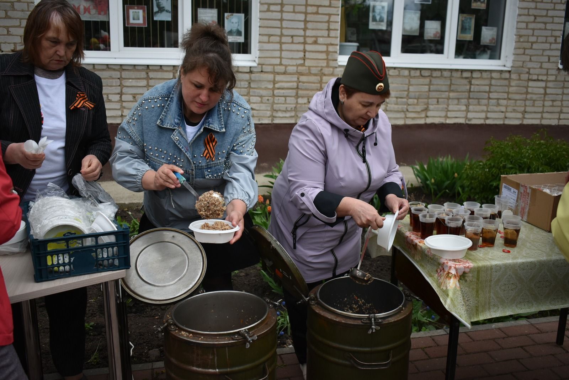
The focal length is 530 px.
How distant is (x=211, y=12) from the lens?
6.79 metres

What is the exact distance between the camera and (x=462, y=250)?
2.56 meters

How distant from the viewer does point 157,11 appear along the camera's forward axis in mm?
6641

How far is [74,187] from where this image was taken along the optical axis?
8.96 feet

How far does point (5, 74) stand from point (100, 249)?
3.46 ft

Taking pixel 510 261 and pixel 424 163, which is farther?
pixel 424 163

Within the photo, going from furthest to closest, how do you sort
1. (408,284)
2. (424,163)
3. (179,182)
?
(424,163) > (408,284) > (179,182)

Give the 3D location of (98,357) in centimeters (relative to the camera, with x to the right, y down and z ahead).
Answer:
(-120, 108, 339)

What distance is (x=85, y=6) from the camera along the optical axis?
6.39m

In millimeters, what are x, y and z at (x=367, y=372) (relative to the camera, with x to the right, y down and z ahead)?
(385, 840, 2424)

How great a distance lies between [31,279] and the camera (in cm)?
215

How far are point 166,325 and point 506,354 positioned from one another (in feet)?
7.95

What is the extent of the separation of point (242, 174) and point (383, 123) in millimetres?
870

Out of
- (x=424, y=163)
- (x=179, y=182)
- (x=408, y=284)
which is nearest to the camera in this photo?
(x=179, y=182)

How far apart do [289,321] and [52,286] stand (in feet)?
5.55

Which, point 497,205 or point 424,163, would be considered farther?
point 424,163

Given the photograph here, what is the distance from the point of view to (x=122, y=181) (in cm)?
262

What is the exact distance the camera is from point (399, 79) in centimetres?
736

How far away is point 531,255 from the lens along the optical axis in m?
2.70

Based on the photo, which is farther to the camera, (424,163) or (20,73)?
(424,163)

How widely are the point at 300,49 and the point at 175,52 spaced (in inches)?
63.9

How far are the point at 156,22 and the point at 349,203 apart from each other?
5022 millimetres

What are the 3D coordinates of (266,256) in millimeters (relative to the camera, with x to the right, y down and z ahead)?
(-98, 355, 2809)
